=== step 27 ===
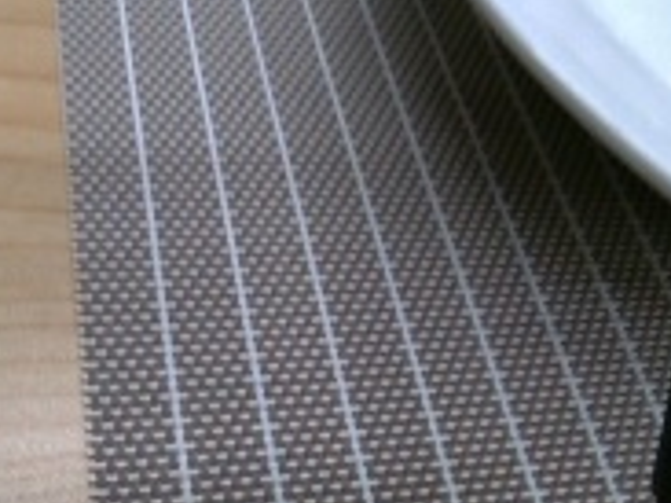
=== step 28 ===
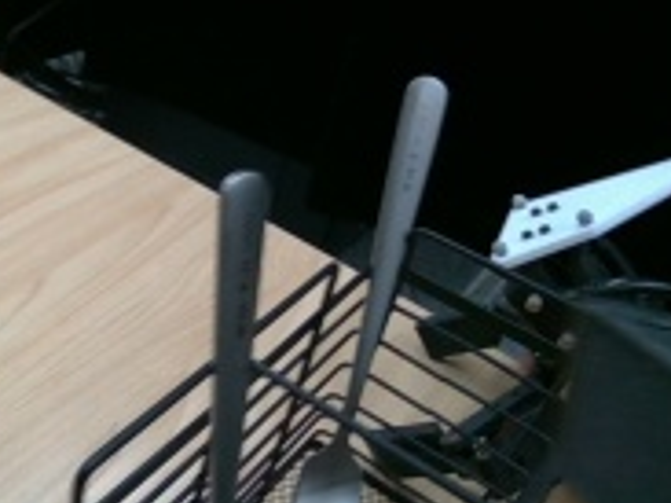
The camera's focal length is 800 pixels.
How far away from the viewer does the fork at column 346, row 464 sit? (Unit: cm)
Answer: 28.4
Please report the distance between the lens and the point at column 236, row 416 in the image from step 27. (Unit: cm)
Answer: 11.4
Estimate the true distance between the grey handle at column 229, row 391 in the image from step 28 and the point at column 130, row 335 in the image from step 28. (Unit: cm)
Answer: 22.8
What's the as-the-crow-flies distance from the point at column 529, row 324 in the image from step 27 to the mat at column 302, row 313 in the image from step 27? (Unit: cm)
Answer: 3.9
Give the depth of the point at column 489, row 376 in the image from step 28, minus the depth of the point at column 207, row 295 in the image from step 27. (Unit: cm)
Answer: 32.6
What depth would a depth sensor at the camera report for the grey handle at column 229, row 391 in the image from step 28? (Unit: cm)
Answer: 18.3
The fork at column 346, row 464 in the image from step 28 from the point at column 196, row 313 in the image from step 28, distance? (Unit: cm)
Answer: 16.7
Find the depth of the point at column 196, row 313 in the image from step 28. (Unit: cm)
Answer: 42.5
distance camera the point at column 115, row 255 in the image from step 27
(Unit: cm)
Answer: 12.4
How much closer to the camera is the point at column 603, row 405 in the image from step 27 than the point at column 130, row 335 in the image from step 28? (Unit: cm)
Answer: 26.3
